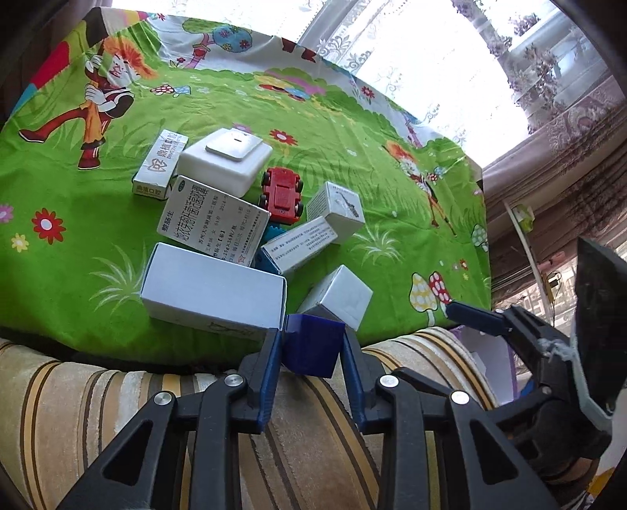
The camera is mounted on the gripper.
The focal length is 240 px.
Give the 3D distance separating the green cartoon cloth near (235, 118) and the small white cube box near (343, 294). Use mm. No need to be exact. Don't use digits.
two hundred sixty-four millimetres
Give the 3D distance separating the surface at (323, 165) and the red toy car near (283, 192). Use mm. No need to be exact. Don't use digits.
one hundred twenty-nine millimetres
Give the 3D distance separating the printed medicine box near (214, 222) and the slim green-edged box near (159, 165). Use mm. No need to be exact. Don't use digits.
eighty-nine millimetres
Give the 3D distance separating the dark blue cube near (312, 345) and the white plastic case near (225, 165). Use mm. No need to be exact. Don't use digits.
one hundred thirty-seven millimetres
